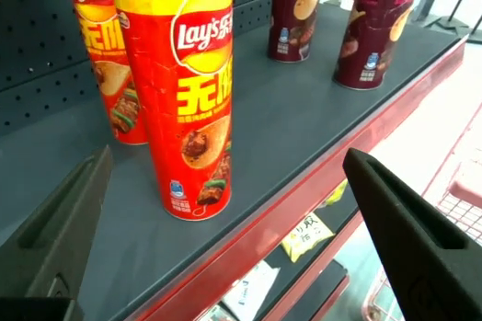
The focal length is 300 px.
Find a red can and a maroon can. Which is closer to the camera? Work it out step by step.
Red can: at (98, 47), depth ≈ 27.5 cm
Maroon can: at (378, 17), depth ≈ 35.3 cm
Comparison: 27.5 < 35.3
Closer: red can
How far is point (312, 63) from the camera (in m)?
0.480
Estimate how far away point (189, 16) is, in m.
0.154
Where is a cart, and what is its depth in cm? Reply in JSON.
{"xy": [464, 191], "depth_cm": 56.5}
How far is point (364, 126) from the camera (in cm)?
36.6
